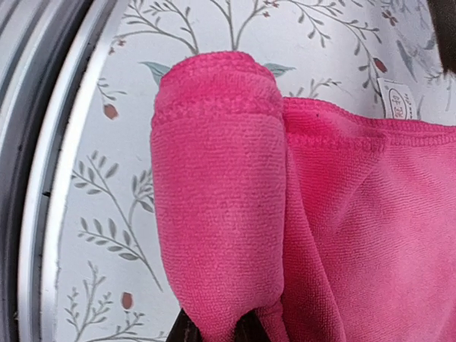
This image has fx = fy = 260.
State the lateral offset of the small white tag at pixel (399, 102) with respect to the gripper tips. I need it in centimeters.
11.2 centimeters right to line up with the small white tag at pixel (399, 102).
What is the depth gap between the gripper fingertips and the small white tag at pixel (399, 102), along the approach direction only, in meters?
The small white tag at pixel (399, 102) is 0.070 meters ahead.
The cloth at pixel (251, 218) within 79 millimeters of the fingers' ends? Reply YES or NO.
YES
